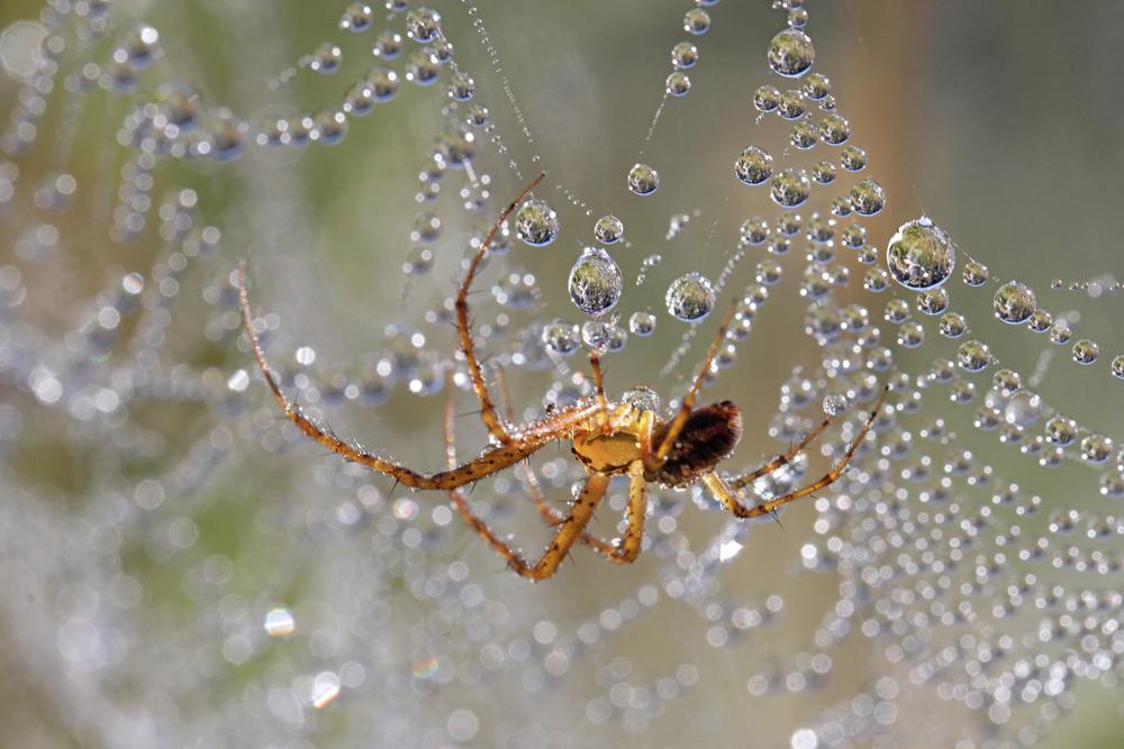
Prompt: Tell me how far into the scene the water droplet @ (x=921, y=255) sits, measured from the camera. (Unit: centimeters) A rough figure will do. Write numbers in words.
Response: four centimetres

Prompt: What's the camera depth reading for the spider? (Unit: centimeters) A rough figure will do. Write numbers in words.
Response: five centimetres

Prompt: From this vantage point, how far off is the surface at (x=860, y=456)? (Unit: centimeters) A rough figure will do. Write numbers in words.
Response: five centimetres

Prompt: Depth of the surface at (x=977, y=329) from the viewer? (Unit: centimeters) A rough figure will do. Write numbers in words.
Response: five centimetres

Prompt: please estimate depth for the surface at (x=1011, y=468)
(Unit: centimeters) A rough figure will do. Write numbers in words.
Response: five centimetres

